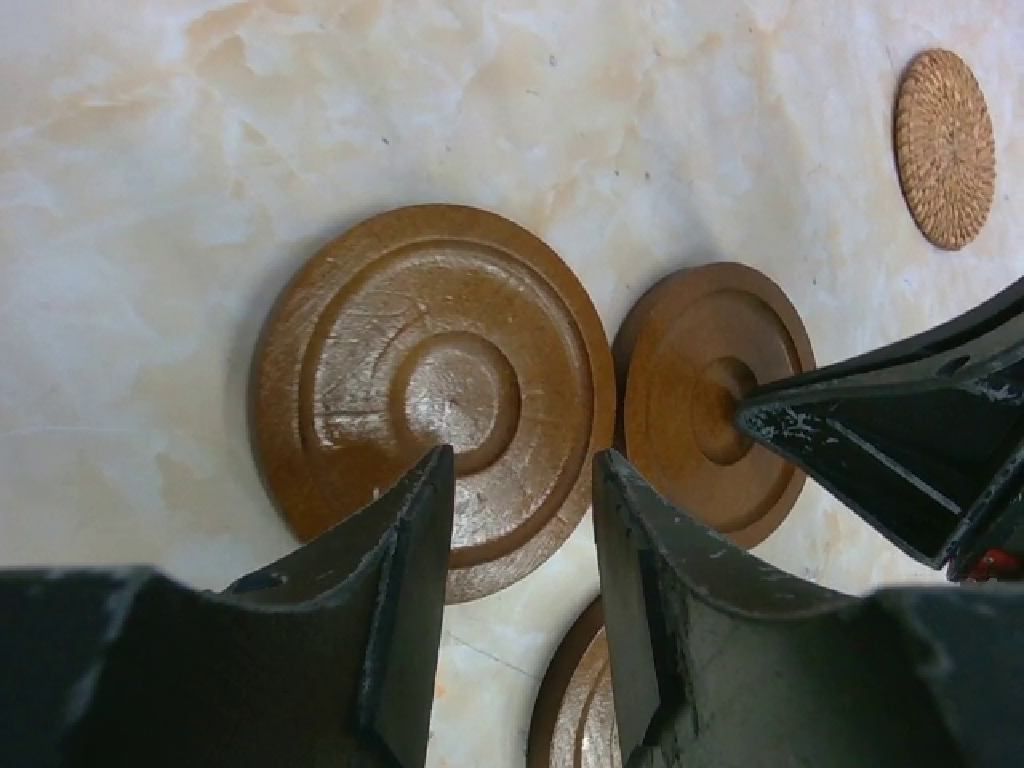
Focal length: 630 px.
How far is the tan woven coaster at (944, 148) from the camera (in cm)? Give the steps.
Real size ≈ 10.8 cm
Edge pixels: (936, 48), (952, 251)
Size in the image = √((952 − 936)² + (251 − 48)²) = 204 px
Distance from the camera = focal length × real size / size in the image = 630 × 10.8 / 204 = 33.4 cm
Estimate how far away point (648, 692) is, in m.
0.078
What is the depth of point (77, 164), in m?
0.134
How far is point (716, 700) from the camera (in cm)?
5.8
